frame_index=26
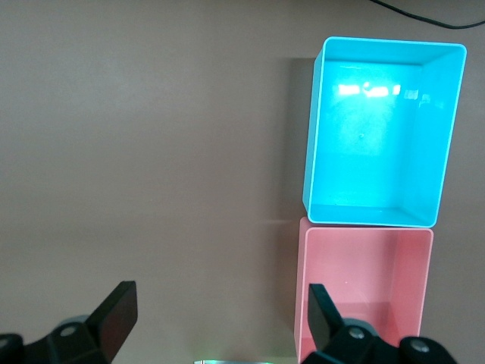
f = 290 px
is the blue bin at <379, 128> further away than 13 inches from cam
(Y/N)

Y

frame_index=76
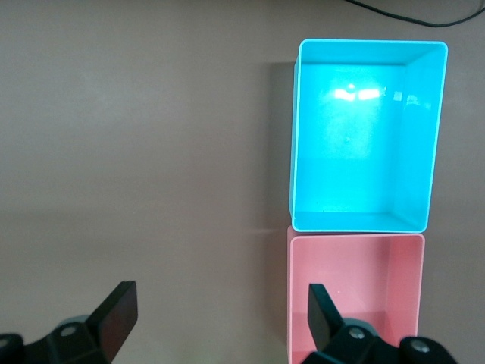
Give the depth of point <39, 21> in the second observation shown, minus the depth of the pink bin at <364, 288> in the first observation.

-4.6 inches

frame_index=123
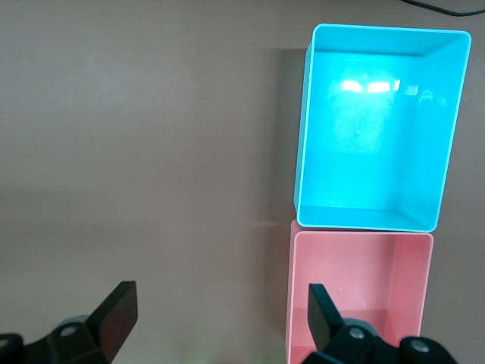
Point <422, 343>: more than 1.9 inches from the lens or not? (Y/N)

Y

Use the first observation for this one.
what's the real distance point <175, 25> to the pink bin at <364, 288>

about 27.3 inches

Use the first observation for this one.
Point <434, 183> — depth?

about 21.5 inches

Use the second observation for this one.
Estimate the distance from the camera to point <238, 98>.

about 22.7 inches

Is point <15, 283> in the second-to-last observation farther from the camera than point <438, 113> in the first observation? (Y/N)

Y

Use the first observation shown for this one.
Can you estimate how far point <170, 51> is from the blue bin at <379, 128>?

about 17.8 inches

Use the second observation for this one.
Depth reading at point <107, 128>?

about 23.0 inches

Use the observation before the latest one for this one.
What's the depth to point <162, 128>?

about 23.1 inches

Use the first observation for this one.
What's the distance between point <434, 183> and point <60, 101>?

about 29.6 inches

